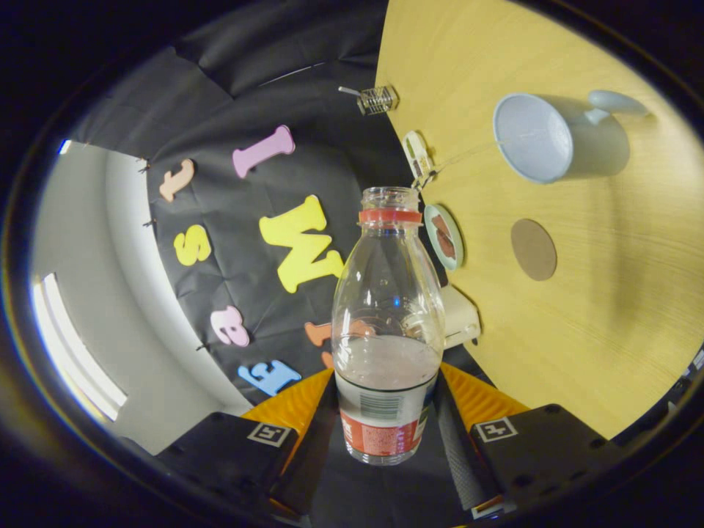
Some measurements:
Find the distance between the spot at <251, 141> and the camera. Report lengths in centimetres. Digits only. 79.8
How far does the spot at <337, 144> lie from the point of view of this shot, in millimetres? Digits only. 793
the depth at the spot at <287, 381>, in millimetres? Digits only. 984
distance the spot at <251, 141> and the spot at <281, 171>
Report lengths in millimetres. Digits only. 241
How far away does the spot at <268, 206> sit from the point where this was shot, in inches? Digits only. 33.9
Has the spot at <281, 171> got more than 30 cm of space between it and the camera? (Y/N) Y
